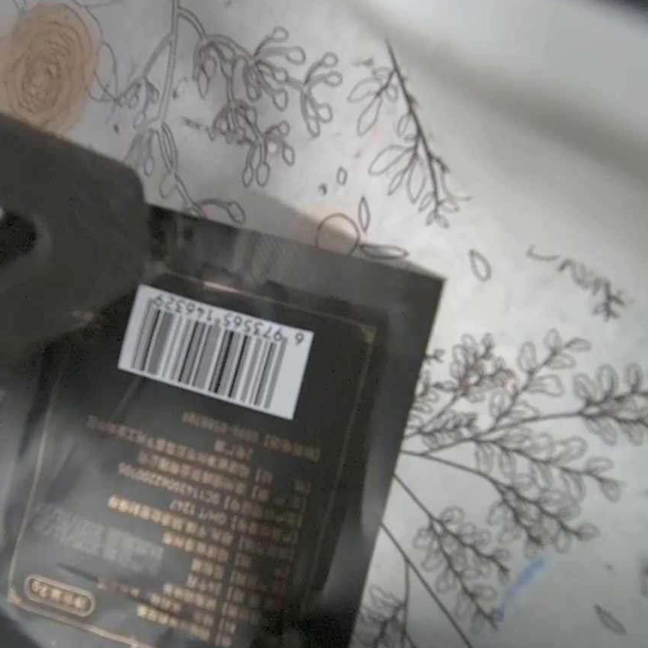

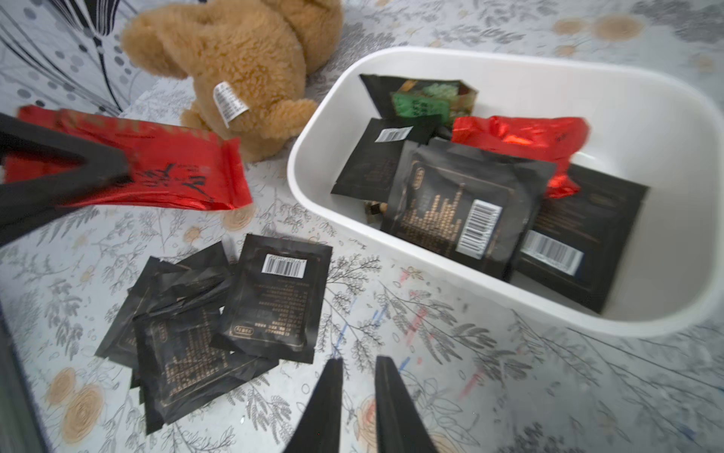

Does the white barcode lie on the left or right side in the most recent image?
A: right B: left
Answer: A
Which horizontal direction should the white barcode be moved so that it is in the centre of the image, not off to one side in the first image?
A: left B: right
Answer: B
